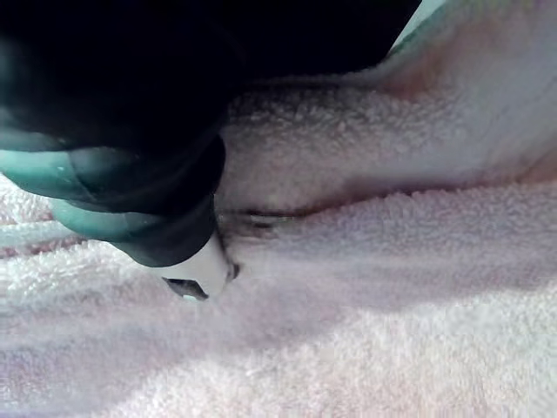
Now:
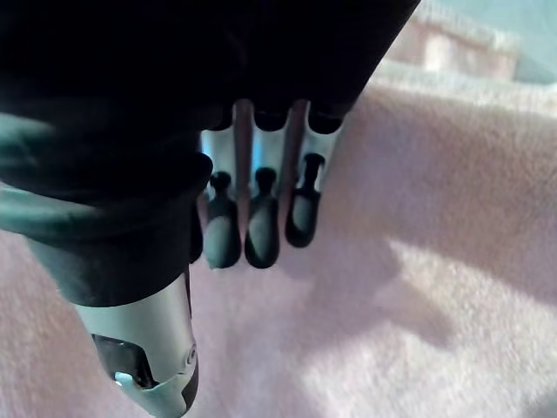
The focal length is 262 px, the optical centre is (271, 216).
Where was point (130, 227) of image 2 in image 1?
on the gripper
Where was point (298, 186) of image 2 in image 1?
moved
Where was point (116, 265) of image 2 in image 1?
on the gripper
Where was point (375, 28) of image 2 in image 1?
on the gripper
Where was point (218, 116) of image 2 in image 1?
on the gripper
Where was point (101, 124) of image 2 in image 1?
on the gripper
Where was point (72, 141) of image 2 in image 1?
on the gripper
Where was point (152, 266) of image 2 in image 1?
on the gripper
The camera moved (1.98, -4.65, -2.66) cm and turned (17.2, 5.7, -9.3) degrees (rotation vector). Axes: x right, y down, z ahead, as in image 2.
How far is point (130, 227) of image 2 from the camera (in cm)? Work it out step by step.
Match in image 1: it moves with the camera, so can't triangulate
Depth ~ 5.9 cm
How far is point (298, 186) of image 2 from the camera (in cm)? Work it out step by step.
Match in image 1: it moved, so can't triangulate
Depth ~ 12.1 cm
